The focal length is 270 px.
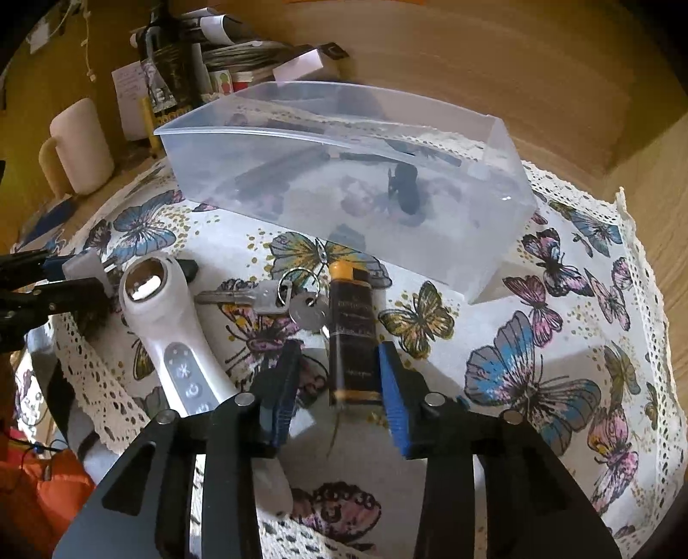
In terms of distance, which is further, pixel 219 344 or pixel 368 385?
pixel 219 344

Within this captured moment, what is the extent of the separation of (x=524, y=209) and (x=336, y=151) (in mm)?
90

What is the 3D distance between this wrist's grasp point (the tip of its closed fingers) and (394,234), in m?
0.07

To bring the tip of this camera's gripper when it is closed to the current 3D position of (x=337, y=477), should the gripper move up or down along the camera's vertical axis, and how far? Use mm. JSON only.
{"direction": "down", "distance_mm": 45}

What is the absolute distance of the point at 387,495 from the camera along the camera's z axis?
0.09 metres

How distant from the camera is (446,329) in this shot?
0.447 ft

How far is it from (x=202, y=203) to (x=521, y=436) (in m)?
0.26

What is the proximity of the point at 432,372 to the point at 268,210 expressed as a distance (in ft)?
0.47

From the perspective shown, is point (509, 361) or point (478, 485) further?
point (509, 361)

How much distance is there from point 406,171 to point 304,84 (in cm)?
21.0

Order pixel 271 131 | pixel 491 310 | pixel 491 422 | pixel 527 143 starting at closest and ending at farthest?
pixel 491 422
pixel 271 131
pixel 491 310
pixel 527 143

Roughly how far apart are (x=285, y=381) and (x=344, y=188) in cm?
9.8

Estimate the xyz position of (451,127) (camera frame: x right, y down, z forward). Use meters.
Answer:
(0.109, -0.151, 0.204)

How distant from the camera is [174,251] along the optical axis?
16.9 centimetres

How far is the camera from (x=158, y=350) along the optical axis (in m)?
0.10

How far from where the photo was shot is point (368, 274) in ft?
0.49

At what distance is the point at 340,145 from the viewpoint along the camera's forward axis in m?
0.11

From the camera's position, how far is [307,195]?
0.15 m

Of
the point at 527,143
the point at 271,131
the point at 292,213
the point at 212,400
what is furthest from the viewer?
the point at 527,143

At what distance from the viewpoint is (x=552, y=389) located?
0.350 feet

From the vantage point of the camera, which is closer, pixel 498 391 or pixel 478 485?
pixel 478 485

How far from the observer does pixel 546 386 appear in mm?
109

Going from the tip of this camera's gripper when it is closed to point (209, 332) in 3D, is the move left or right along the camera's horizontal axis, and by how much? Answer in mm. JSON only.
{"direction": "left", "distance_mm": 71}

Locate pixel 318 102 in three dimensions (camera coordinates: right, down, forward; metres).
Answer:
(-0.021, -0.201, 0.240)

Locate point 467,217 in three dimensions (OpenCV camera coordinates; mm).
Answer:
(61, -32, 110)

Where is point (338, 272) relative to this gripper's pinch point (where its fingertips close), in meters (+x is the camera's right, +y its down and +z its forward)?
(0.000, -0.043, 0.015)

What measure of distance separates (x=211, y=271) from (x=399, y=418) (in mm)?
140
